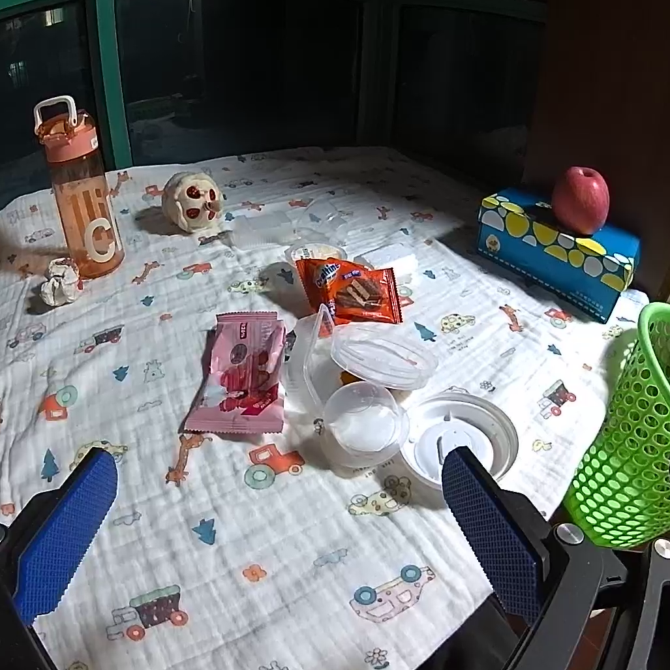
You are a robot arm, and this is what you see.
Is it untrue that the orange wrapper @ (352, 289) is not right of the pink wrapper @ (241, 381)?
A) yes
B) no
=> A
Always grabbing the leftmost remaining item in view, which of the crumpled paper ball or the orange wrapper @ (352, 289) gets picked second?
A) the orange wrapper
B) the crumpled paper ball
=> A
In a swap of the crumpled paper ball and the pink wrapper @ (241, 381), is the crumpled paper ball's trip across the image toward the right or left?
A) left
B) right
=> B
